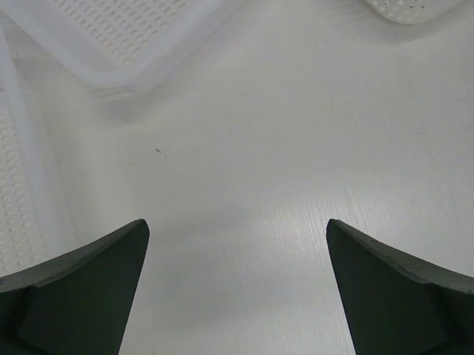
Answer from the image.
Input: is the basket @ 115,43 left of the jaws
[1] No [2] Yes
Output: 2
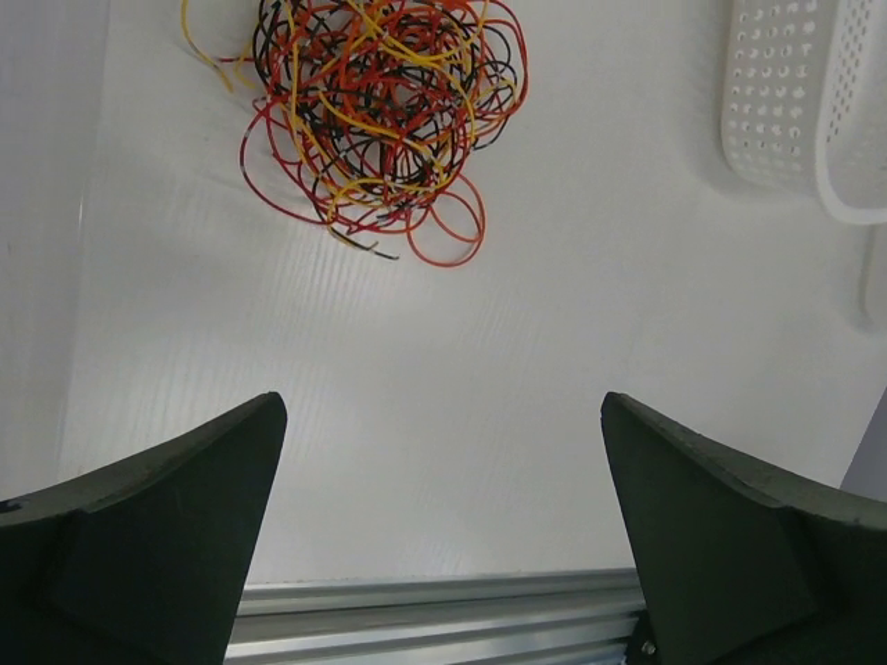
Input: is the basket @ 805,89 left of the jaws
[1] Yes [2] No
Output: 2
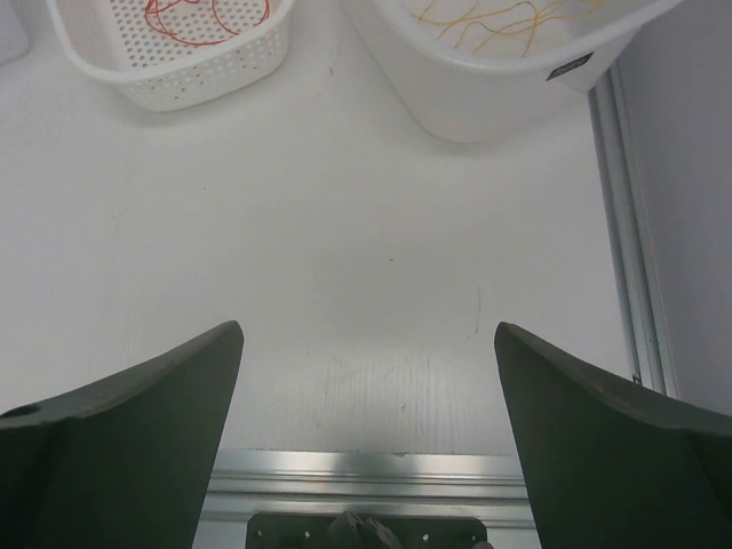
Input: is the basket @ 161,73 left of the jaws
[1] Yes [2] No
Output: 1
